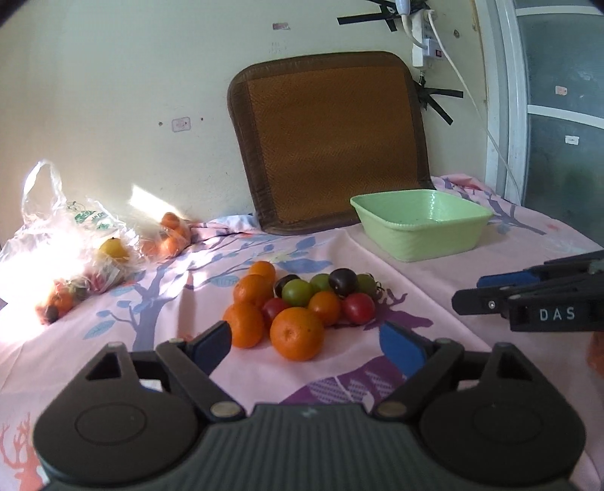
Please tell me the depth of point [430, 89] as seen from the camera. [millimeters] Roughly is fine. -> 518 mm
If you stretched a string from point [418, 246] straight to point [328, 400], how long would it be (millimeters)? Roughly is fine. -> 214 mm
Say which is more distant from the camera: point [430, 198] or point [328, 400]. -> point [430, 198]
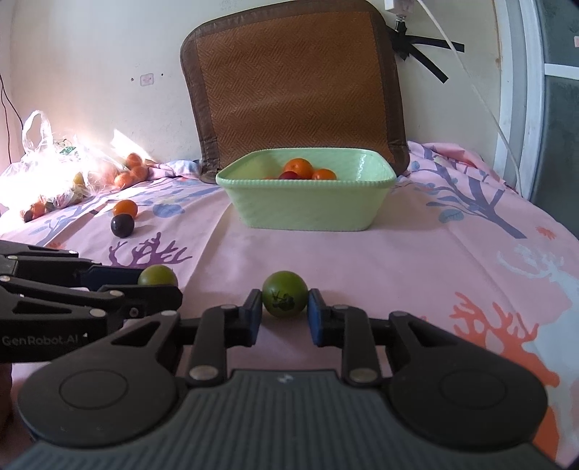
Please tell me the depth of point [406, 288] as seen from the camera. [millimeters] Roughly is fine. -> 175 mm
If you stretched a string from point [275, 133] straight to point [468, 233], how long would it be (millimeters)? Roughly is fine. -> 366 mm
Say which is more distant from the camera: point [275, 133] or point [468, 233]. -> point [275, 133]
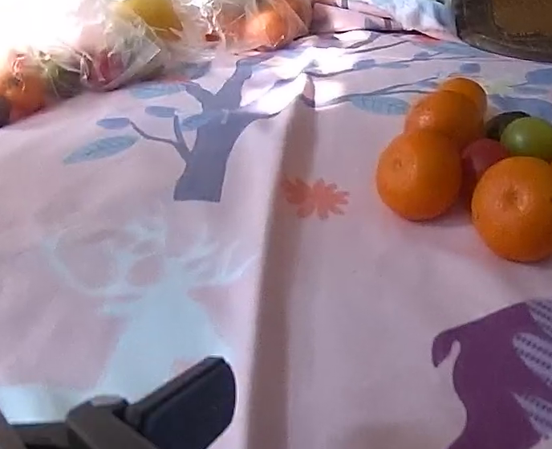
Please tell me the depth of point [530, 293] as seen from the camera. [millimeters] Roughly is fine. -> 207 mm
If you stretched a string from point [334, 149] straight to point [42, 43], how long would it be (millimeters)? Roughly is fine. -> 262 mm
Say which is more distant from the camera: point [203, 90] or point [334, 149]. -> point [203, 90]
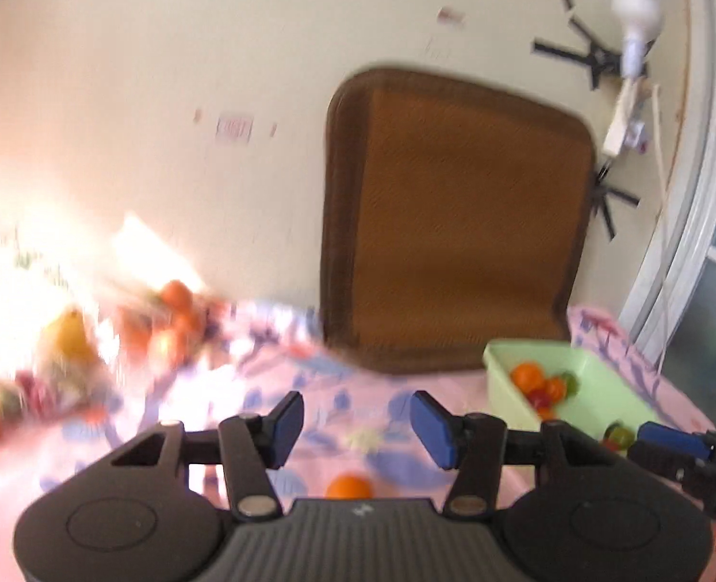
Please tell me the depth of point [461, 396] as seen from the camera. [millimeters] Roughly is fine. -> 335 mm
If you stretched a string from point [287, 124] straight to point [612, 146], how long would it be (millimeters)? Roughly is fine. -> 443 mm
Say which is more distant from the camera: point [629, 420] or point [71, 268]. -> point [629, 420]
